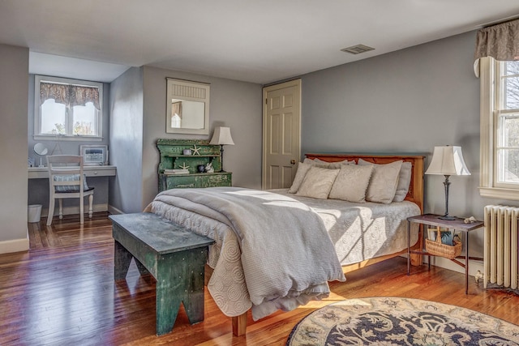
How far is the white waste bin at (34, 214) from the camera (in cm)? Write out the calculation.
Opposite edges: (34, 204), (34, 222)
Actual size ≈ 28.8 cm
Apparent size = 222 − 204 = 18 px
Focal length ≈ 330 px
Depth = focal length × actual size ÷ apparent size = 330 × 28.8 ÷ 18 = 528.0 cm
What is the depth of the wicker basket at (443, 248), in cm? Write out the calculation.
Opposite edges: (425, 243), (461, 243)
Actual size ≈ 32.9 cm
Apparent size = 461 − 425 = 36 px
Depth = focal length × actual size ÷ apparent size = 330 × 32.9 ÷ 36 = 301.6 cm
